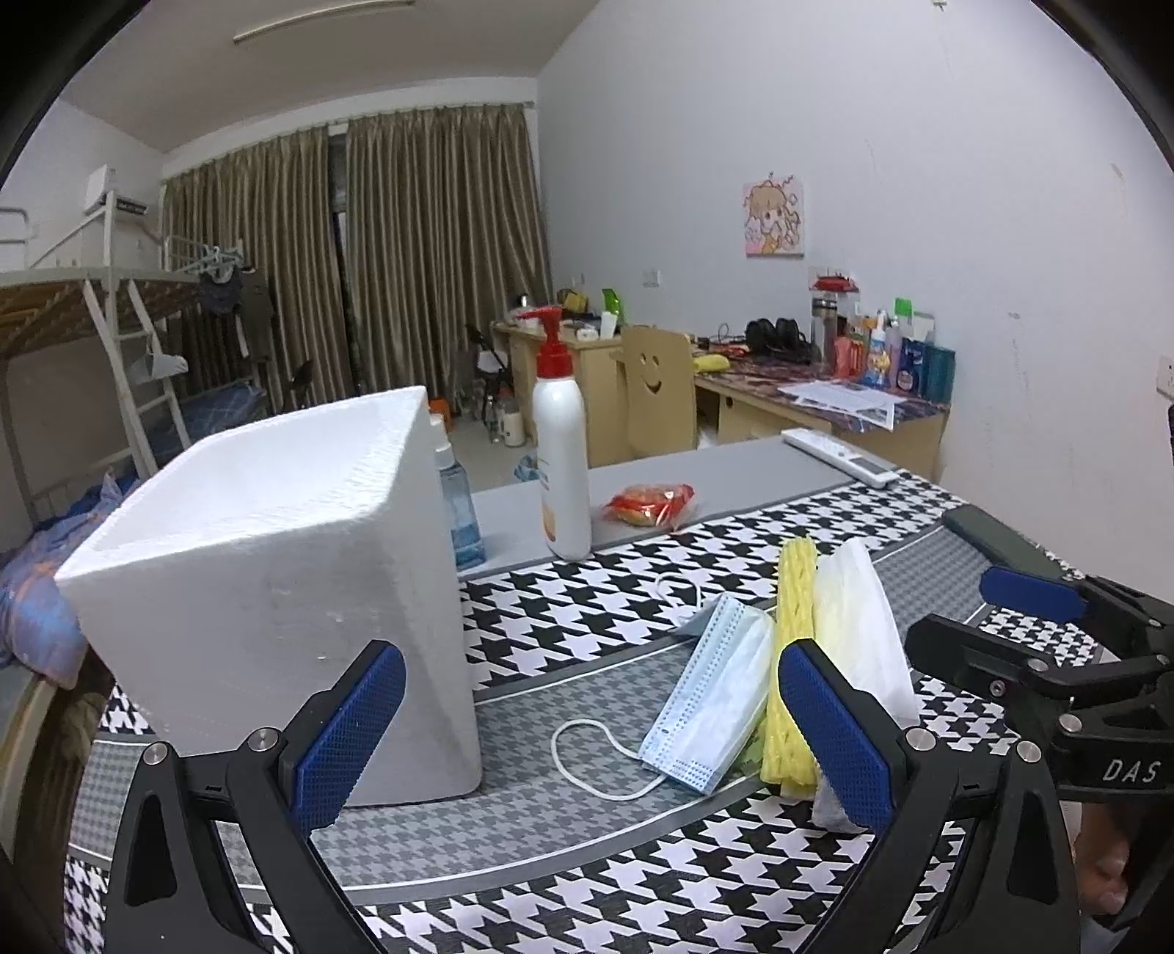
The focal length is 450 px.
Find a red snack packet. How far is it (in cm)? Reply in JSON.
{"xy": [642, 505], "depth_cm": 41.3}
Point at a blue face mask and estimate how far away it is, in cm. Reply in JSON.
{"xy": [711, 713], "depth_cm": 19.3}
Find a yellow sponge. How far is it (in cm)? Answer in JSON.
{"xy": [789, 763], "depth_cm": 14.7}
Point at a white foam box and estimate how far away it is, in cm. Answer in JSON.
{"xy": [291, 541], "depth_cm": 10.8}
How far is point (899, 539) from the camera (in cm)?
37.0
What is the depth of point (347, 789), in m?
0.070
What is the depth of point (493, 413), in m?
3.004
